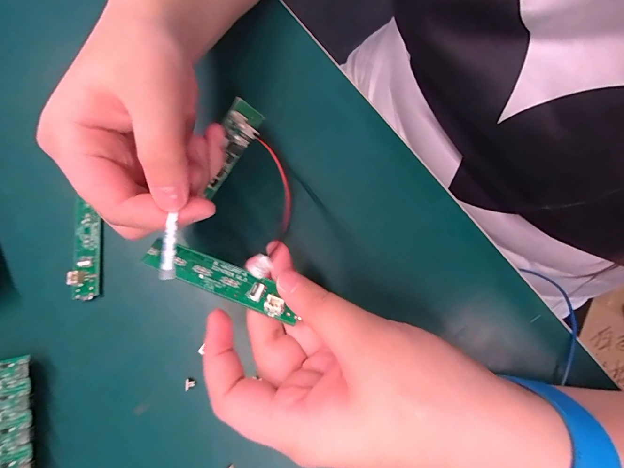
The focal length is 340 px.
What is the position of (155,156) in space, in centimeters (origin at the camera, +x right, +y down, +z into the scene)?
(-6.2, -3.1, 13.5)

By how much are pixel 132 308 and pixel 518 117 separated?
0.812 feet

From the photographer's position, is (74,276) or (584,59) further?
(74,276)

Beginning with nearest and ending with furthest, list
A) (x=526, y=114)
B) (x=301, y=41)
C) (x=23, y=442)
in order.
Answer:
(x=526, y=114) → (x=23, y=442) → (x=301, y=41)

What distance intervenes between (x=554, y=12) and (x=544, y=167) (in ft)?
0.219

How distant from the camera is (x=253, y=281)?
168mm

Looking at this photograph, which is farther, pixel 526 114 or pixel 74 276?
pixel 74 276

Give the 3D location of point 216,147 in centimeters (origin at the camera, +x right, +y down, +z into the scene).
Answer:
(-5.3, -4.8, 18.9)

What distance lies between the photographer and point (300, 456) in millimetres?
122

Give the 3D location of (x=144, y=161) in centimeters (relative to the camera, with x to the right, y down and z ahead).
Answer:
(-6.9, -3.0, 13.9)

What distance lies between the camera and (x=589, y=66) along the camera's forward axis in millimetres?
145

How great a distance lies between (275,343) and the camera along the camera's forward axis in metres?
0.158

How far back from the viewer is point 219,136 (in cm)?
18.8

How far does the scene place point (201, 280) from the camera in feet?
0.543

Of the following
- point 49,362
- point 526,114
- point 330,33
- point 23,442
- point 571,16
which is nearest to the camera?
point 571,16

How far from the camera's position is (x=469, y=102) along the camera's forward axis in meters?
0.204

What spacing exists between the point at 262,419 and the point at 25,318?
0.640 ft

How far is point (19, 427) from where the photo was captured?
0.190 meters

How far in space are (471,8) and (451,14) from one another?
0.039 feet

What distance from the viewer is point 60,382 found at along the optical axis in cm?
20.7

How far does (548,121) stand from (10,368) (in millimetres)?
317

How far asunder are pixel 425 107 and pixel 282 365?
21.8 centimetres
